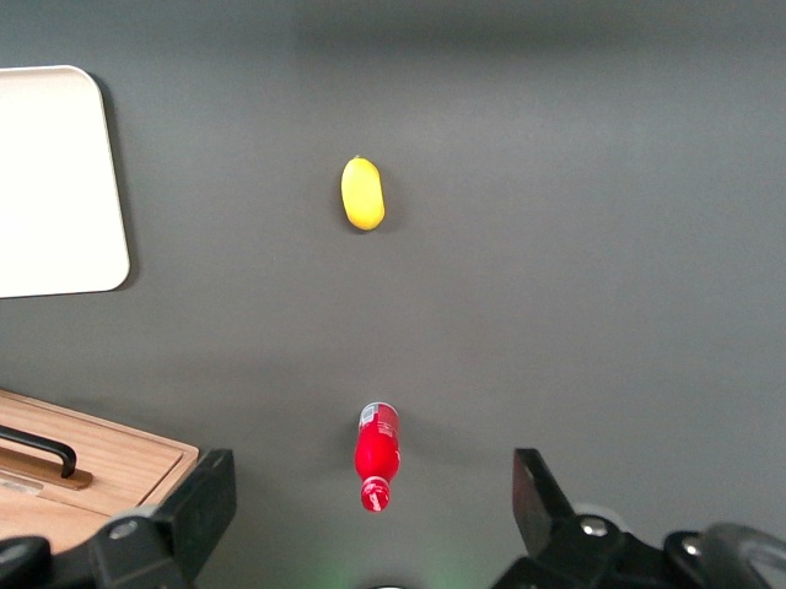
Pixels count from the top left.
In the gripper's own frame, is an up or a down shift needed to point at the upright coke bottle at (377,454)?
Down.
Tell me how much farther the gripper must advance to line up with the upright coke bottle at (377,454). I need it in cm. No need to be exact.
About 36 cm.
